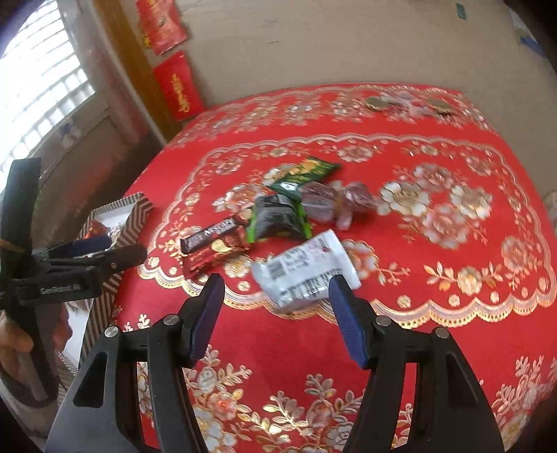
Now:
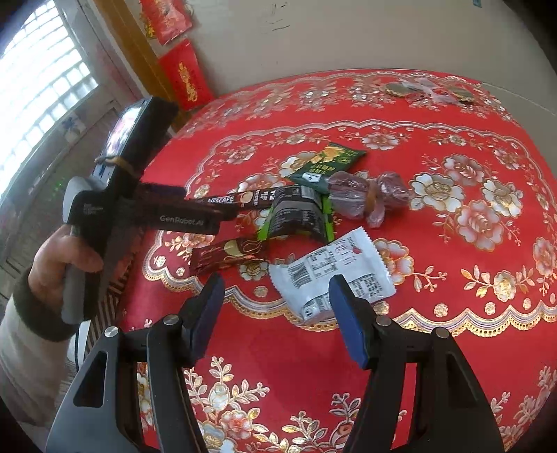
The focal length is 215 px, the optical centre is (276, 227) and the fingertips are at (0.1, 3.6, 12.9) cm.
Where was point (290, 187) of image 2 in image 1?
[270, 196]
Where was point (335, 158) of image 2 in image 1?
[311, 170]
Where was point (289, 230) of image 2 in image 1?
[271, 233]
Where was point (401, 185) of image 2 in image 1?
[367, 193]
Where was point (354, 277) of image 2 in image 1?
[322, 271]
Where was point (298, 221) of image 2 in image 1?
[280, 225]
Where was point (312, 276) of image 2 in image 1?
[286, 271]
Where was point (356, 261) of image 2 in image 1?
[325, 258]
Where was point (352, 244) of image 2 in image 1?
[322, 244]
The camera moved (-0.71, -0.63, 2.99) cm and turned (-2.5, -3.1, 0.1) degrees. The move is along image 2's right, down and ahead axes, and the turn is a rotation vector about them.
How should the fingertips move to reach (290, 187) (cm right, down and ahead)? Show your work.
In image 1: (270, 196)
Lens distortion: small
Without the rotation = (270, 196) rotated by (2.5, 3.1, -0.1) degrees = (282, 186)
Parallax in x = 282 - 290 = -8 px, too small to triangulate
Depth by eye ≈ 19.5 cm
Right of the camera = (x - centre x) * depth / focal length = (290 - 276) * 19.5 / 215 = 1.3 cm
Down from the camera = (y - centre y) * depth / focal length = (187 - 227) * 19.5 / 215 = -3.6 cm
From the fingertips = (right, down, depth) - fingertips = (1.3, -3.6, 19.5) - (0.1, 3.6, 12.9) = (1.2, -7.2, 6.6) cm
Would closing now pinch that exact spot? no
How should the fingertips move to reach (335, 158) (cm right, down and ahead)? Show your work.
In image 1: (311, 170)
Lens distortion: too large to triangulate
Depth by eye ≈ 22.3 cm
Right of the camera ≈ 6.6 cm
Down from the camera ≈ -7.6 cm
From the fingertips = (right, down, depth) - fingertips = (6.6, -7.6, 22.3) - (0.1, 3.6, 12.9) = (6.5, -11.2, 9.4) cm
Would closing now pinch that exact spot? no
